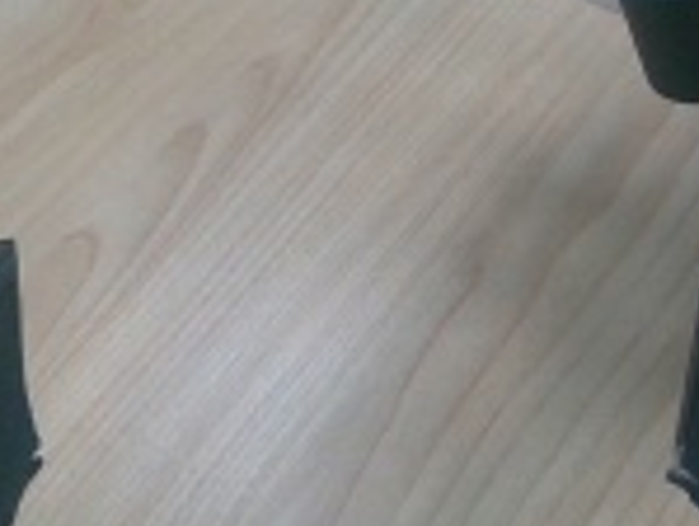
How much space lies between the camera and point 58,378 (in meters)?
0.246

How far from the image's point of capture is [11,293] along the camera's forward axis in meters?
0.097

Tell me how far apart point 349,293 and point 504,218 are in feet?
0.163

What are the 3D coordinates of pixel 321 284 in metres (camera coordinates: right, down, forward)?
(-0.008, 0.006, 0.266)

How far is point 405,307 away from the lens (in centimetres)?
26.2

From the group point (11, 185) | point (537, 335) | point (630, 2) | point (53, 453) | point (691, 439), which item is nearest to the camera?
point (691, 439)

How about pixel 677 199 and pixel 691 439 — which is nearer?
pixel 691 439

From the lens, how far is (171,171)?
291 millimetres

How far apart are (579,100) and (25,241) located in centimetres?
16.7

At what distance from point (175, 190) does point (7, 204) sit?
1.90 inches

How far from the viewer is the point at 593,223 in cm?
28.1

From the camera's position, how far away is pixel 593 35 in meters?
0.332

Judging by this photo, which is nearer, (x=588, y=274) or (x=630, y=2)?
(x=630, y=2)

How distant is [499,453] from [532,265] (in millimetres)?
57

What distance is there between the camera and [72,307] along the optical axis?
26.0 centimetres

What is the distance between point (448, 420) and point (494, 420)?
0.036ft

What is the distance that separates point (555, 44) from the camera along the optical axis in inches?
12.92

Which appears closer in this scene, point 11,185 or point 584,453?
point 584,453

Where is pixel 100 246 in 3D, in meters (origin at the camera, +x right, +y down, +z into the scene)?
(-0.068, -0.004, 0.273)

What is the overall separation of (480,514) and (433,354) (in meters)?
0.043

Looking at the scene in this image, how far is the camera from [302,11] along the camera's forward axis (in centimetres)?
33.7

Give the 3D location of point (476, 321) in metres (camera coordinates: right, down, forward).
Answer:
(0.031, 0.015, 0.260)

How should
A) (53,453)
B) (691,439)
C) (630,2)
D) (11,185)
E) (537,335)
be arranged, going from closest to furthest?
(691,439), (630,2), (53,453), (537,335), (11,185)
